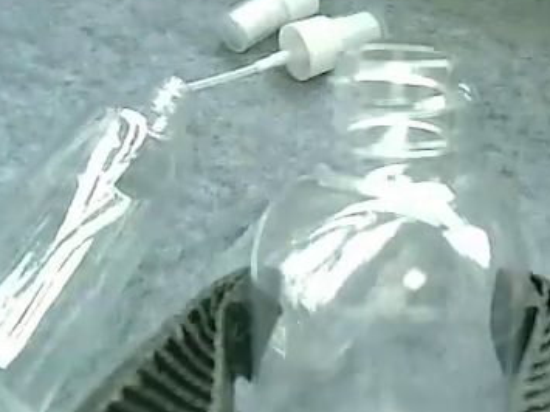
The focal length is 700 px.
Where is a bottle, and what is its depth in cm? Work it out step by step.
Pixel: (388, 301)
Edges: (252, 280), (525, 289)
Apparent size = sqrt((525 - 252)^2 + (289 - 280)^2) = 273 px
Real size: about 4.3 cm
Distance from the camera = focal length * real size / apparent size = 700 * 4.3 / 273 = 11.0 cm
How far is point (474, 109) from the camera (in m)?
0.281
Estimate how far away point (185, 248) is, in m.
0.223
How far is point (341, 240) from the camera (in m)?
0.108
